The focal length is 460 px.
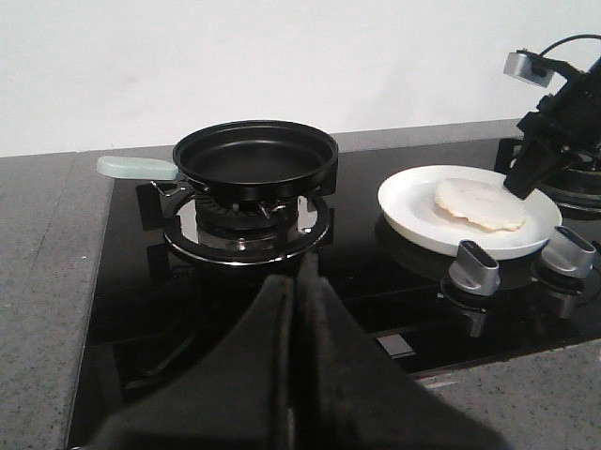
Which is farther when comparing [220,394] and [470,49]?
[470,49]

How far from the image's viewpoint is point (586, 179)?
0.56 meters

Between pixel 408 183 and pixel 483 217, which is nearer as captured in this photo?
pixel 483 217

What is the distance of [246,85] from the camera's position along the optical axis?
2.343 feet

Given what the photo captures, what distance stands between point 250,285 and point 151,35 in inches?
16.62

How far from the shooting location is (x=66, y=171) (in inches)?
24.64

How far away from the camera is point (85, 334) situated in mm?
352

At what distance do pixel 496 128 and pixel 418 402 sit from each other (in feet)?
2.79

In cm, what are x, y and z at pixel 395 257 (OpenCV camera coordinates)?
(9.2, 5.2, 44.9)

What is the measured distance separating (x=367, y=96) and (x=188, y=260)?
18.52 inches

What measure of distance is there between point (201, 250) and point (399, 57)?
0.50 m

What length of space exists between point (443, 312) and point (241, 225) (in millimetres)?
198

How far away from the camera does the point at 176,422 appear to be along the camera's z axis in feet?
0.17

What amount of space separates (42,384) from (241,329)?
0.974ft

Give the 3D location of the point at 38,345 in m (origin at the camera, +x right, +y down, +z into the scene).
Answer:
(-0.195, 0.105, 0.345)

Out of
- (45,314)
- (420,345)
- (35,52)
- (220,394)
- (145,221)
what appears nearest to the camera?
(220,394)

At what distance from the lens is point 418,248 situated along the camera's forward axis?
46.3cm

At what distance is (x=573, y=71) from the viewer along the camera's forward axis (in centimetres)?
47.8

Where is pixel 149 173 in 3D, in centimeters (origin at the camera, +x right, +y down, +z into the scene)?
(-12.4, -2.5, 37.9)

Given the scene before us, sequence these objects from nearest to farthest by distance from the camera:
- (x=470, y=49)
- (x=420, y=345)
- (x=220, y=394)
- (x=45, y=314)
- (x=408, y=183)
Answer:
(x=220, y=394) → (x=420, y=345) → (x=45, y=314) → (x=408, y=183) → (x=470, y=49)

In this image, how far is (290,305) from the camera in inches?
3.99

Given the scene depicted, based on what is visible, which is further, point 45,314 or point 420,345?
point 45,314

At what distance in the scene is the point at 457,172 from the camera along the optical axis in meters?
0.58
